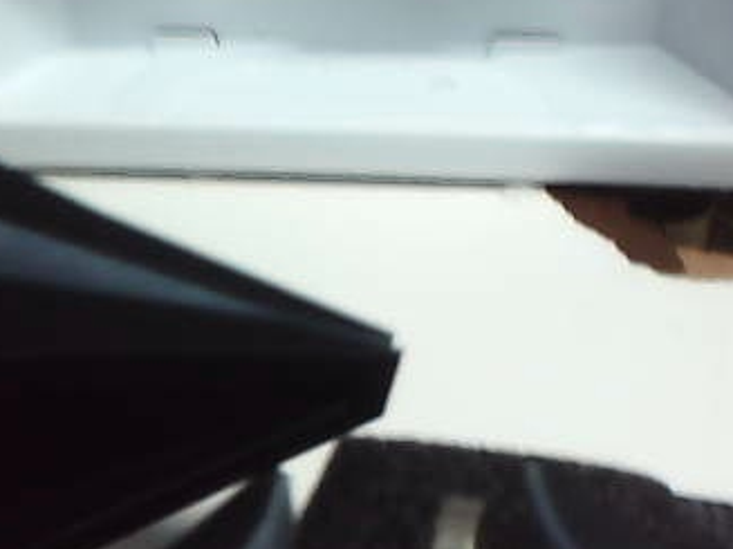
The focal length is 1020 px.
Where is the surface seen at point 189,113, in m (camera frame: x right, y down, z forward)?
(-0.049, -0.045, 0.281)

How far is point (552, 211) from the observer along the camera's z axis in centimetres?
26.6

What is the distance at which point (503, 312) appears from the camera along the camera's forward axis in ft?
0.80

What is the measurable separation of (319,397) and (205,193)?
0.18 meters

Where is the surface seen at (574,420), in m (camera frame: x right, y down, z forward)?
(0.045, 0.031, 0.219)

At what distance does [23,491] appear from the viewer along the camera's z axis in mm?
94

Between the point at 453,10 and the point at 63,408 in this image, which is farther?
the point at 453,10

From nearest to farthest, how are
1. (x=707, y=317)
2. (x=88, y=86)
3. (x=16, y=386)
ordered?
(x=16, y=386)
(x=707, y=317)
(x=88, y=86)

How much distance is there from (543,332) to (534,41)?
0.299ft

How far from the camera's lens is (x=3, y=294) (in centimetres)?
9.5

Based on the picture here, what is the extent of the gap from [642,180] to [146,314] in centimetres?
19.1

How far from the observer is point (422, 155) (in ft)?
0.89

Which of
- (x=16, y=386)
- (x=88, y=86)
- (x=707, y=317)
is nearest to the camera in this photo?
(x=16, y=386)

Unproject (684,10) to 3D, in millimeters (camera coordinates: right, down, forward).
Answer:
(82, -68, 259)

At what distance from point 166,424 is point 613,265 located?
0.17 metres

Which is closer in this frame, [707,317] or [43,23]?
[707,317]

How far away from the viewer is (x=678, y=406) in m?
0.22

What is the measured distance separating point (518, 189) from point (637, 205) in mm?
31

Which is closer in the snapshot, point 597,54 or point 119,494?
point 119,494

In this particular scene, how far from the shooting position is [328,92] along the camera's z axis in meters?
0.28

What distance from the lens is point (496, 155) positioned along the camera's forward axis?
10.52 inches

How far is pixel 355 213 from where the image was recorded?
270 millimetres

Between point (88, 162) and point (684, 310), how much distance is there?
0.552 feet
